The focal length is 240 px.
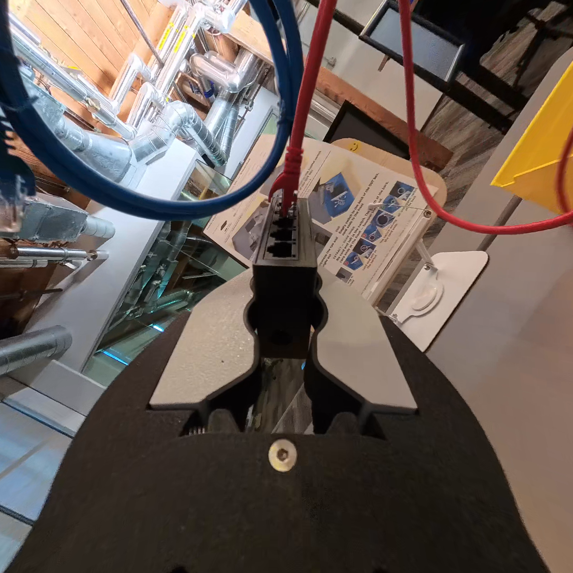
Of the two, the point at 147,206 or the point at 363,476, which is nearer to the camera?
the point at 363,476

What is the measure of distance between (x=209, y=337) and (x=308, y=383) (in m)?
0.037

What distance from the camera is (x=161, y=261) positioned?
425.6 centimetres

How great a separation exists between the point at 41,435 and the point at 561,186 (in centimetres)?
389.5

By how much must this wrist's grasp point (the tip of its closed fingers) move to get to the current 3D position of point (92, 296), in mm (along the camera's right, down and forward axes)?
(-2228, 127, 2616)

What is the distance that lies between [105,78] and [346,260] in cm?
344.2

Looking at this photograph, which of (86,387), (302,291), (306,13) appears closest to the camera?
(302,291)

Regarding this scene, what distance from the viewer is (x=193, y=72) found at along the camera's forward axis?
286.6cm

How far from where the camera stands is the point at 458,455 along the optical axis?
0.053 meters

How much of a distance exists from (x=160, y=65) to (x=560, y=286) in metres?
3.370

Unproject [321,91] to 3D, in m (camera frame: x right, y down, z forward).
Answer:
(0.385, -2.129, 2.620)

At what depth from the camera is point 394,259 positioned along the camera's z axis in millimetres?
390

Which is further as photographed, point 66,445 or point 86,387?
point 86,387

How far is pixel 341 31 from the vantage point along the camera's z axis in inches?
166.95

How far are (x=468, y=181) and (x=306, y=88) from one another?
2613 mm

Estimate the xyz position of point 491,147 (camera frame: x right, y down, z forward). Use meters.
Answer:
(1.718, -1.159, 2.010)

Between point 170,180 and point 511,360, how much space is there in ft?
10.094

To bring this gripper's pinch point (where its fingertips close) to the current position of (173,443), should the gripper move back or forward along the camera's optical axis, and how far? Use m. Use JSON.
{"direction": "back", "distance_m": 0.093}

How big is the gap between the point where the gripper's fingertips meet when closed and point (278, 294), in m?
0.045

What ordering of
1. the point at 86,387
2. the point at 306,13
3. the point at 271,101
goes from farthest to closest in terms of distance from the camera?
the point at 306,13, the point at 271,101, the point at 86,387

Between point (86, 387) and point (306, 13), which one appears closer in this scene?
point (86, 387)

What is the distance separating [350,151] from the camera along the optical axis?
0.442 meters

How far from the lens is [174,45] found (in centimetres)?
225.3

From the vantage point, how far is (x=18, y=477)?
208.3cm

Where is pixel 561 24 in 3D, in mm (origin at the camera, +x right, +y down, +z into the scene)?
(2176, -2067, 1900)

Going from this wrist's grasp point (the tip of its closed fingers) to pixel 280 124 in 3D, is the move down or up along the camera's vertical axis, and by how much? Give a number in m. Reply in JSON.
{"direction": "up", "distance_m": 0.069}

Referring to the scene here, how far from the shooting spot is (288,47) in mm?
102
